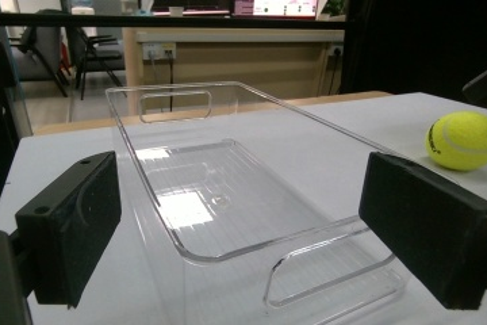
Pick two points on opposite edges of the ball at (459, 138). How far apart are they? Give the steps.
Actual size ~ 6.6 cm
Endpoints: (459, 111), (459, 169)
Apparent size = 169 - 111 = 58 px
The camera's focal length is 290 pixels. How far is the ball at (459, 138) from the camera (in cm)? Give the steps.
Depth = focal length * actual size / apparent size = 290 * 6.6 / 58 = 33.0 cm
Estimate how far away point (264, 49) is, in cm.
149.0
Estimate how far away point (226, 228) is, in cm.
24.8
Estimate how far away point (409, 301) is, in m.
0.185
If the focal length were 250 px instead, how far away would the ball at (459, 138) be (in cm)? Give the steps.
Depth = focal length * actual size / apparent size = 250 * 6.6 / 58 = 28.4 cm
